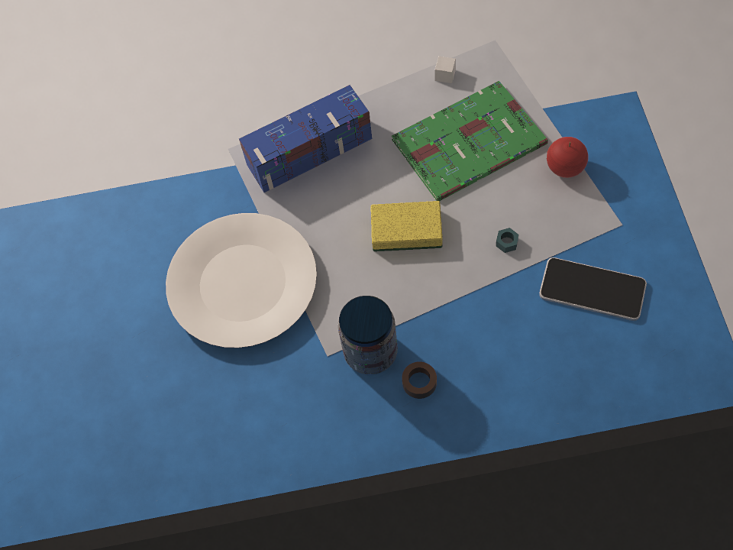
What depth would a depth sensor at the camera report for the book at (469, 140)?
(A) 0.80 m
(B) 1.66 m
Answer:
B
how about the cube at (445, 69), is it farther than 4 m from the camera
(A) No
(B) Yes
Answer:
A
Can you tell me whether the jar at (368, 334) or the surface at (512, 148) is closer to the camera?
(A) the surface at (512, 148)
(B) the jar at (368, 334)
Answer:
B
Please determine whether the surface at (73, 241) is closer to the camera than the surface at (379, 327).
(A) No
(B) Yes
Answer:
A
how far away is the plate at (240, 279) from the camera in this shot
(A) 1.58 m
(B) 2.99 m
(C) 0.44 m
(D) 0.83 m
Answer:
A
